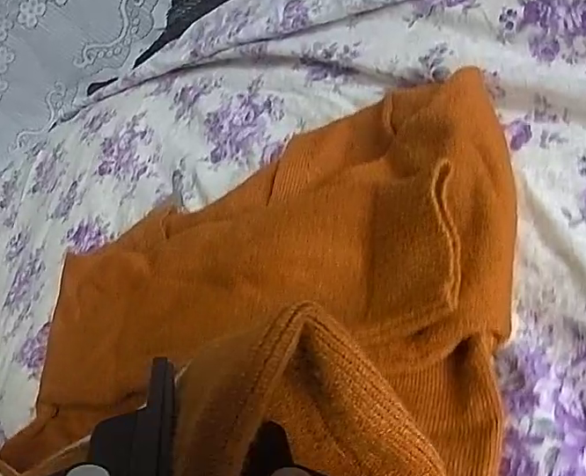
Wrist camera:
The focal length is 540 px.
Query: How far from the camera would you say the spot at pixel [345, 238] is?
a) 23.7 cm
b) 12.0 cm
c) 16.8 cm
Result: a
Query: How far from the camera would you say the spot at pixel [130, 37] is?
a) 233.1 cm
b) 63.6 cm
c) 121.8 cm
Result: b
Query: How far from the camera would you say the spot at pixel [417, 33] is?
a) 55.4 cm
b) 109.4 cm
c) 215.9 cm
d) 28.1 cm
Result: d
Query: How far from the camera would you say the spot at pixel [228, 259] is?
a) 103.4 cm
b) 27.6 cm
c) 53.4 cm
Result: b
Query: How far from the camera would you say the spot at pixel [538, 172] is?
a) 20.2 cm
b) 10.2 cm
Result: a
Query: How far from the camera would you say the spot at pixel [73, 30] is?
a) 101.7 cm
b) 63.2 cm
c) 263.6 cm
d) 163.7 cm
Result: b
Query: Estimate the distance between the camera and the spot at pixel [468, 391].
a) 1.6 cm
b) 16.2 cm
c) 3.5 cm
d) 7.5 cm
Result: b
